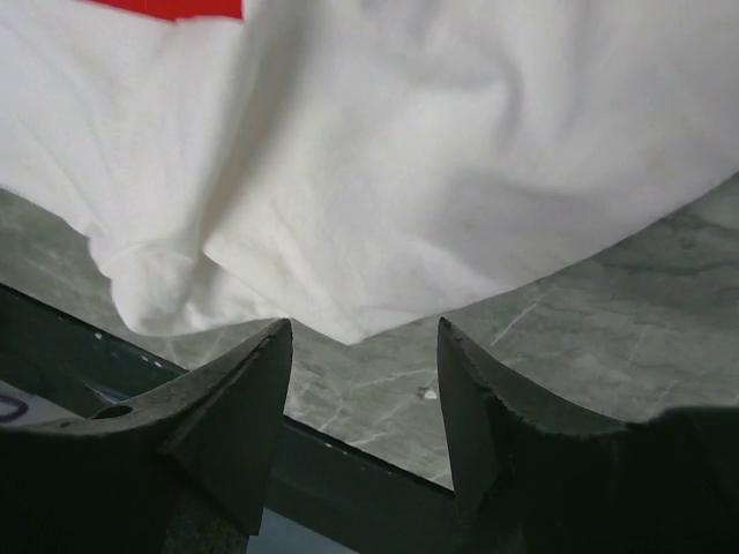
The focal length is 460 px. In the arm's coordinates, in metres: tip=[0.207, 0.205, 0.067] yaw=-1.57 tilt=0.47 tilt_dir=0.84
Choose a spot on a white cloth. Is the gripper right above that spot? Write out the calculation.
White cloth: pixel (355, 167)
Where the gripper would land: (412, 254)
Offset right in the picture ≈ -0.025 m
Offset up in the picture ≈ 0.034 m
Picture right, in the arm's axes = (cos(yaw), sin(yaw)) = (cos(-1.57), sin(-1.57)) = (0.001, -1.000)
Picture up, in the arm's axes = (-sin(yaw), cos(yaw)) = (1.000, 0.001)
Move = offset right × picture right + offset up × picture up = -0.025 × (0.001, -1.000) + 0.034 × (1.000, 0.001) = (0.034, 0.025) m
Goal = tip + move = (0.207, 0.205) + (0.034, 0.025) = (0.241, 0.230) m
Distance to move = √(0.034² + 0.025²) = 0.042 m
Lined up (within 0.02 m)? 0.042 ≥ 0.02, so no
